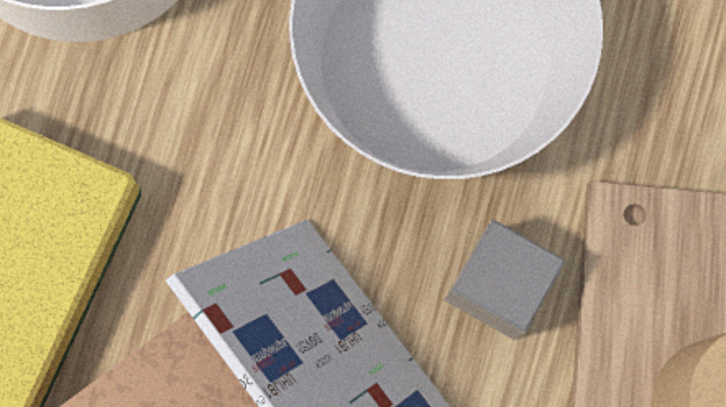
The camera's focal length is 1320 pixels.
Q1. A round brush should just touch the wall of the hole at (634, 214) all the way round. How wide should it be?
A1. 0.3 inches

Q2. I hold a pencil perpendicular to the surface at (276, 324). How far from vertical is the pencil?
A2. 55°

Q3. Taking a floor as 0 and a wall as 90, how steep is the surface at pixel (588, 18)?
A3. 77°

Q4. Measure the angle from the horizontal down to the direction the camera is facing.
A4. 78°

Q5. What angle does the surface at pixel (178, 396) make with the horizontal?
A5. 0°

